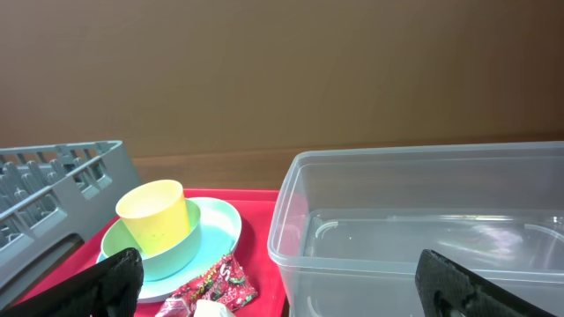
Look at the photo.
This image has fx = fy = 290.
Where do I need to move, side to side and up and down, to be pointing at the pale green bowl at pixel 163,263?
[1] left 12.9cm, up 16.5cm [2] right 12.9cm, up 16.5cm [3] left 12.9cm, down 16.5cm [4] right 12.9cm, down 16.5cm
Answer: [3]
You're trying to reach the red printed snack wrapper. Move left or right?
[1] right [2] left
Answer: [2]
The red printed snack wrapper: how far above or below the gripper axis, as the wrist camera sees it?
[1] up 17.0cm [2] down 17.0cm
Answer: [2]
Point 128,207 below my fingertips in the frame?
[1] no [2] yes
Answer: [1]
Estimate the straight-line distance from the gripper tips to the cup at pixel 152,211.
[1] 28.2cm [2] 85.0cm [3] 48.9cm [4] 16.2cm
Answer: [1]
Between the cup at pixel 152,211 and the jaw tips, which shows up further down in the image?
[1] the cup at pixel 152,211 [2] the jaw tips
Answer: [2]
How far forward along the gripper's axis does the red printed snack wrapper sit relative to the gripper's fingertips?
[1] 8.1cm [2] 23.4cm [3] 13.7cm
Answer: [3]
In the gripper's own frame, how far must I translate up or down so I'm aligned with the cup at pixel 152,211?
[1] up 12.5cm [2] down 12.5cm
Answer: [2]
